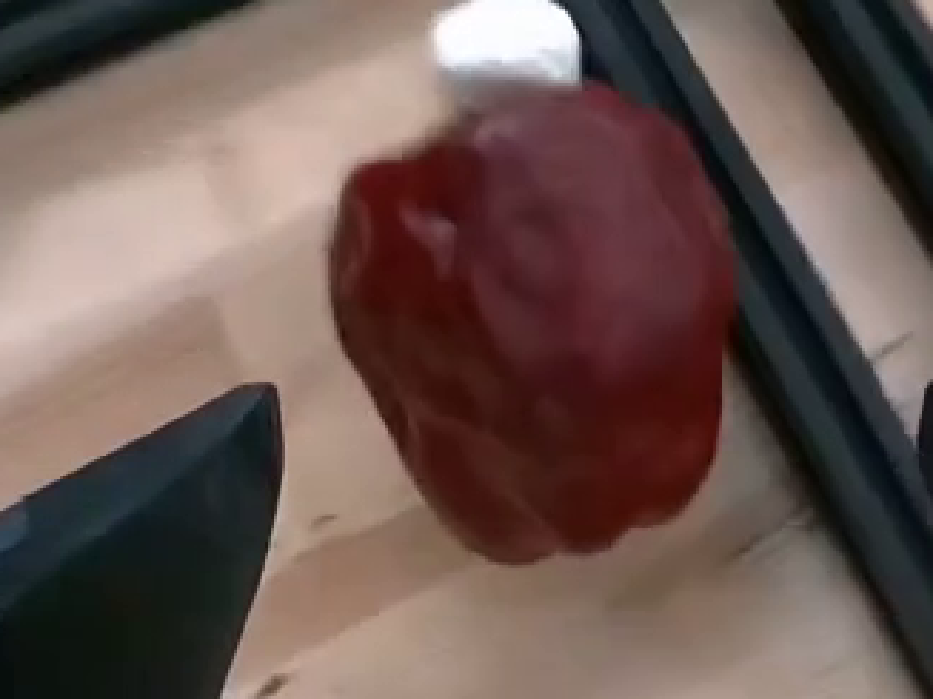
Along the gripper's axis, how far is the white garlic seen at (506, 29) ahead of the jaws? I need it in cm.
About 11 centimetres.
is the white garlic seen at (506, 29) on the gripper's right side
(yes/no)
No
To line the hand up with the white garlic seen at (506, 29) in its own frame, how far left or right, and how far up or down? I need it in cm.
2 centimetres left, then 3 centimetres up.
